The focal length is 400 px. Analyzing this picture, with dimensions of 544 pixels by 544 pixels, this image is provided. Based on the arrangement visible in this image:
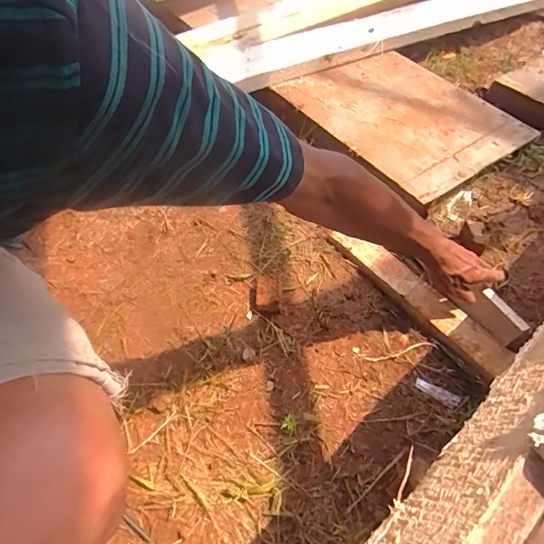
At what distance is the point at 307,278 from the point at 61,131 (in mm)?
549

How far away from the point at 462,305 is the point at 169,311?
0.474 meters

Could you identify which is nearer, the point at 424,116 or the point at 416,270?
the point at 416,270

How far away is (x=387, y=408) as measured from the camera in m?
0.583

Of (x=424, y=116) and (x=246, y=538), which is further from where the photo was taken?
(x=424, y=116)

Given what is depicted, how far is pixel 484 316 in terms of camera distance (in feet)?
2.041

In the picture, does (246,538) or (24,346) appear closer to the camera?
(24,346)

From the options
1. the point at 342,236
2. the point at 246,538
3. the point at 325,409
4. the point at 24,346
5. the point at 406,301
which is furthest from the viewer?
the point at 342,236

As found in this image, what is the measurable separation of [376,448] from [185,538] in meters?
0.268

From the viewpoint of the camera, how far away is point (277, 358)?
623 mm

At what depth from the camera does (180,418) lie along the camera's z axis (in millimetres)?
567

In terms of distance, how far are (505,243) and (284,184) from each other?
62.3 centimetres

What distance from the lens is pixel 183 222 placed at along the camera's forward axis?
31.25 inches

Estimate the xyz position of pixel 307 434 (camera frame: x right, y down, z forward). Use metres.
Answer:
(0.050, 0.225, 0.557)

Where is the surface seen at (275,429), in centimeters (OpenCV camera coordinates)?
(0.5, 22.1, 56.4)

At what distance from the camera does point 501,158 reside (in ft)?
2.853

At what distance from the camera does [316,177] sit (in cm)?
35.6

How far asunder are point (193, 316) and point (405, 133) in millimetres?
610

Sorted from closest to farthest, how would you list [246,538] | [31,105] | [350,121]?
[31,105] → [246,538] → [350,121]

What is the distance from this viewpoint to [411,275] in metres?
0.700

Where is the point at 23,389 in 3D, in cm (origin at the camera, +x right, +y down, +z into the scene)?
(-13.4, 6.4, 21.8)

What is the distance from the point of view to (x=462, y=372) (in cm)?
59.9

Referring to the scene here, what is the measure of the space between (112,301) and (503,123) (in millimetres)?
924
